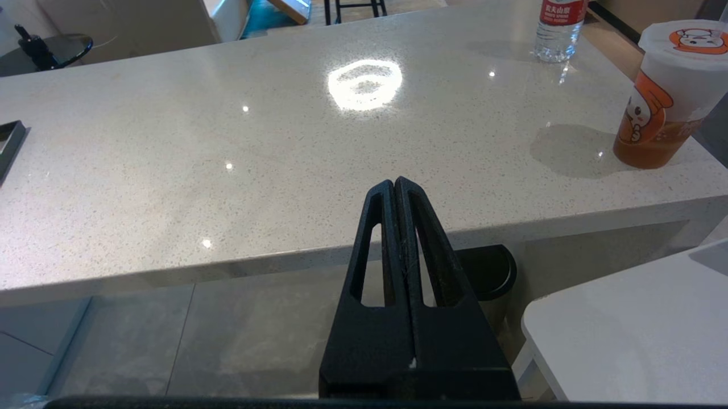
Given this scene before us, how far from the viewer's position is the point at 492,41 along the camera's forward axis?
0.661 metres

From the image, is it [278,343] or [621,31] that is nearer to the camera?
[278,343]

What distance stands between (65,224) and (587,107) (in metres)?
0.737

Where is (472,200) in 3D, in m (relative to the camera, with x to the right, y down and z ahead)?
(0.124, -0.009, 0.427)

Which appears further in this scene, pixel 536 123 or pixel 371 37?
pixel 371 37

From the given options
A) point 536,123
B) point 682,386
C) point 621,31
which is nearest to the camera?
point 682,386

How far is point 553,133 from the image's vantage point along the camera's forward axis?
486mm

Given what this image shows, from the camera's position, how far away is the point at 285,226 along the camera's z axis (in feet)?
1.423

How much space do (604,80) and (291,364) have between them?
108.3 centimetres

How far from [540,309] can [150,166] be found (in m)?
0.573

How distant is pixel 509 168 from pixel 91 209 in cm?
56.1

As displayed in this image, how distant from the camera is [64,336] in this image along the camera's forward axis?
1183 millimetres

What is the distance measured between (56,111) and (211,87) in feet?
1.020

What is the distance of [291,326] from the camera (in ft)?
4.011

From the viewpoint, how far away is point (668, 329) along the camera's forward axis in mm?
396

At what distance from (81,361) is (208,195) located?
1.185 metres

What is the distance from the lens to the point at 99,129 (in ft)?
2.068

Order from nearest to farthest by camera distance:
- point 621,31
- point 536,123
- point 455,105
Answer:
point 536,123 < point 455,105 < point 621,31

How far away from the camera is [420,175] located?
0.465 meters

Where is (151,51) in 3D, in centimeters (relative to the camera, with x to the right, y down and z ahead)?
(-127.5, -92.5, 212.2)

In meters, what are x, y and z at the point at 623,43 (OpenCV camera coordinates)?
(1.558, -1.008, 2.191)

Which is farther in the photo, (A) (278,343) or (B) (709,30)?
(A) (278,343)

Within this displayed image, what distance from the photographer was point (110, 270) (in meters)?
0.421
